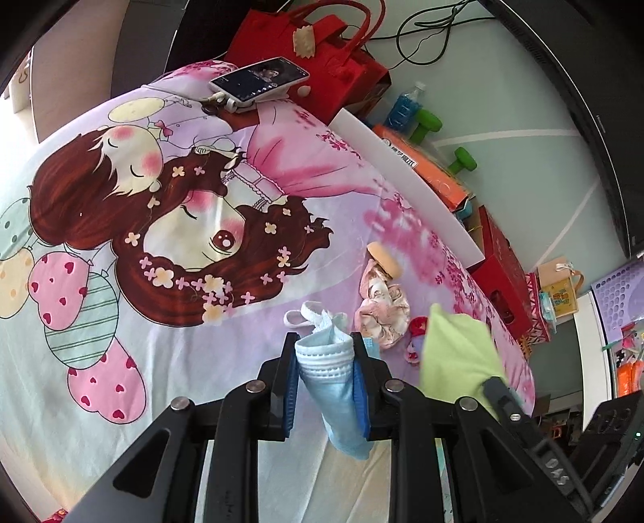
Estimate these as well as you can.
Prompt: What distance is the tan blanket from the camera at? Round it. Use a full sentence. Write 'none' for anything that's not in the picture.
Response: none

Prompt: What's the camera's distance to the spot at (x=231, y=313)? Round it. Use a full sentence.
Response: From where the picture was taken, the spot at (x=231, y=313) is about 18 centimeters away.

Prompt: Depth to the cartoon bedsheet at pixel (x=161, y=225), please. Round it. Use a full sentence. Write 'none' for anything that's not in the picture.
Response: The cartoon bedsheet at pixel (x=161, y=225) lies at roughly 17 centimeters from the camera.

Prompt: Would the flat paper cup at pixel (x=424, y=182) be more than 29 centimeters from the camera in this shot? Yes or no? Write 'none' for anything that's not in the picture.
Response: none

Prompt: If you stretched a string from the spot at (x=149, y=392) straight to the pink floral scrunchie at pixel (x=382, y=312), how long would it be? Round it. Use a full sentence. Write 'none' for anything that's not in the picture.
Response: Taking depth into account, the spot at (x=149, y=392) and the pink floral scrunchie at pixel (x=382, y=312) are 21 centimeters apart.

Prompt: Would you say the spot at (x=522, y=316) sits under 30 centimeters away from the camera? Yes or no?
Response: no

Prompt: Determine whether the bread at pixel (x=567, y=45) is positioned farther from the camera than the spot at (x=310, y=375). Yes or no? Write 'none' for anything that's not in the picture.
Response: none

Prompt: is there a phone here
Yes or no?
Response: yes

